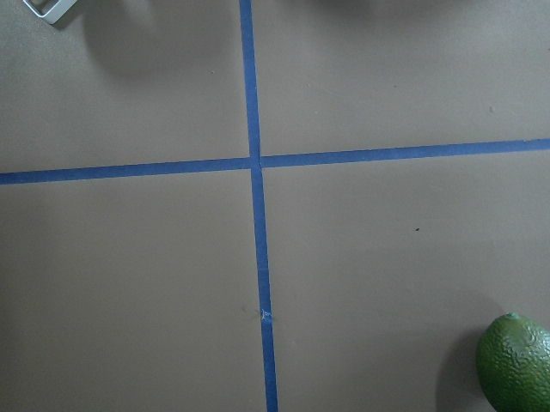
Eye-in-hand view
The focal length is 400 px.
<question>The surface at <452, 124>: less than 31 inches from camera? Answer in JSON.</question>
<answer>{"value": true}</answer>
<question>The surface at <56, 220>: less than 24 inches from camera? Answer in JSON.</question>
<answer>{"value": true}</answer>
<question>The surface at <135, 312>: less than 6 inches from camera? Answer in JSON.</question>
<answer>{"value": false}</answer>
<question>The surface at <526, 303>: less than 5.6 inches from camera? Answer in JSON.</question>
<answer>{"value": false}</answer>
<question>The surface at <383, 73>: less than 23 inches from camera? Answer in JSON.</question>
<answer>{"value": true}</answer>
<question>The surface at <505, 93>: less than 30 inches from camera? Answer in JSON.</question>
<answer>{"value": true}</answer>
